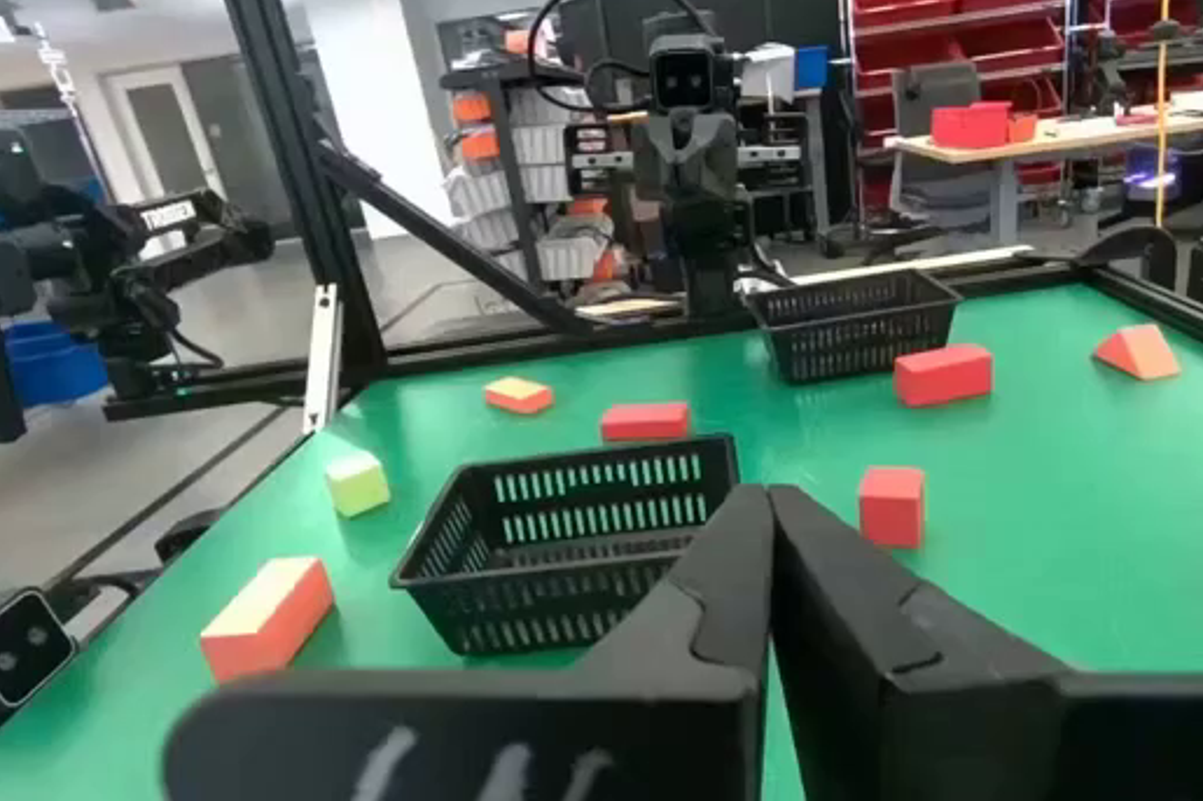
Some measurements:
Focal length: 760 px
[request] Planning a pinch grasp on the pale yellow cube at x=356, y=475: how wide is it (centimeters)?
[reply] 3.4 cm
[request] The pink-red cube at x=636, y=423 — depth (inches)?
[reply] 21.3 in
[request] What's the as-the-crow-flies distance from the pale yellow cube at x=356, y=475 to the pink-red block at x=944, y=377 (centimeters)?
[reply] 39.6 cm
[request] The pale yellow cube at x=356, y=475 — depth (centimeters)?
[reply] 48.4 cm
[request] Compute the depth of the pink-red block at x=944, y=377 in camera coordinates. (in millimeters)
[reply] 524 mm
